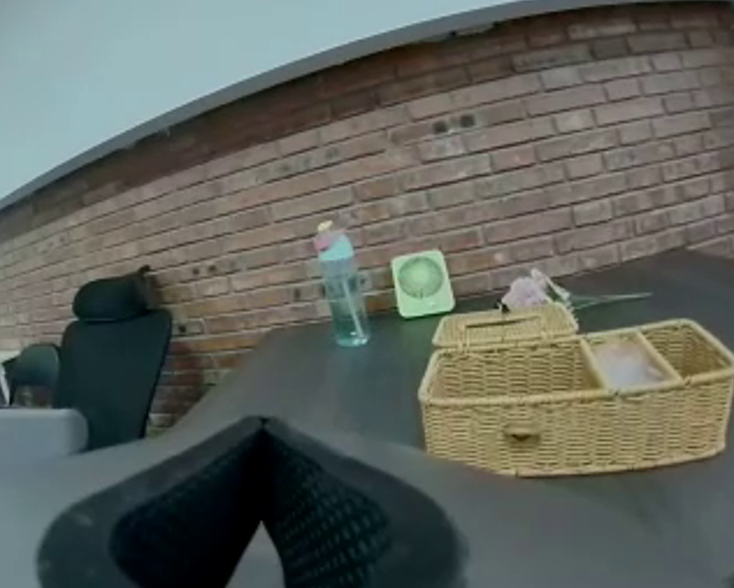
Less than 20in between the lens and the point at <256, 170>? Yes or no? no
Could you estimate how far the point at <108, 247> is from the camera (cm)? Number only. 101.1
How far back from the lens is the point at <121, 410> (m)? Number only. 0.788
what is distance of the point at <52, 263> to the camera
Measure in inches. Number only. 41.4
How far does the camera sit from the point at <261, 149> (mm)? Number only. 905
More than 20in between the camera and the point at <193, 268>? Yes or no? yes
